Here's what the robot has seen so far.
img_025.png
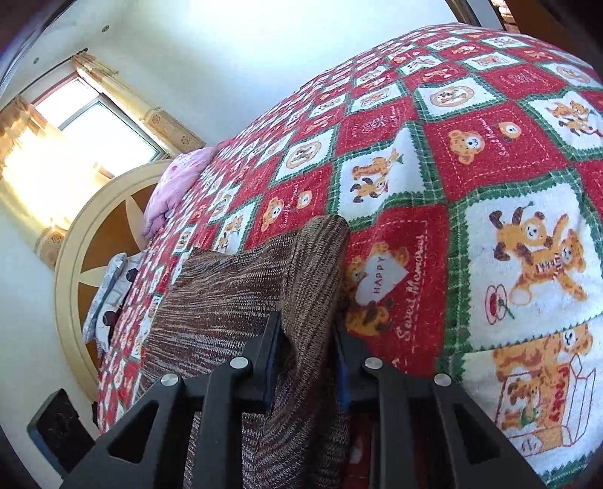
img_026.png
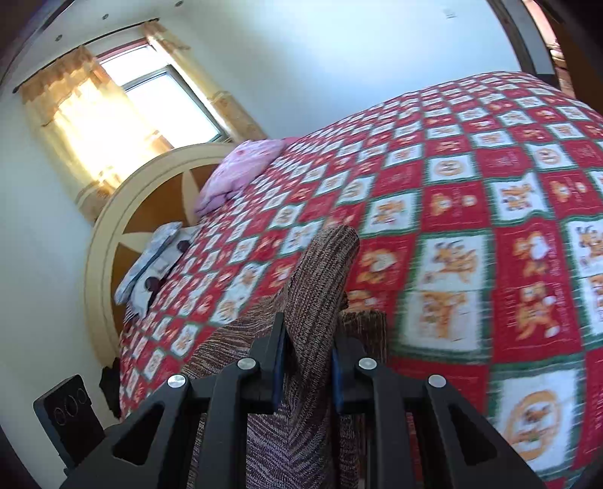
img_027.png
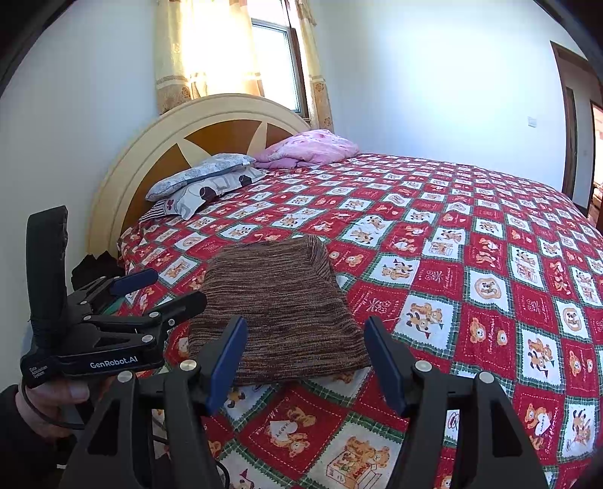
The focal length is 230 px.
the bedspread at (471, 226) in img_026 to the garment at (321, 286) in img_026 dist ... 21.1 centimeters
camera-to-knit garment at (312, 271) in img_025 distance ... 10.3 centimeters
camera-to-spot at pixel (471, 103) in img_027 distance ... 127.0 centimeters
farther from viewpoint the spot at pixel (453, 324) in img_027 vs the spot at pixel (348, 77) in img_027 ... the spot at pixel (348, 77) in img_027
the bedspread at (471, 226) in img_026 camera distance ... 20.5 centimeters
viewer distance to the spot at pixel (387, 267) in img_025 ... 10.8 centimeters
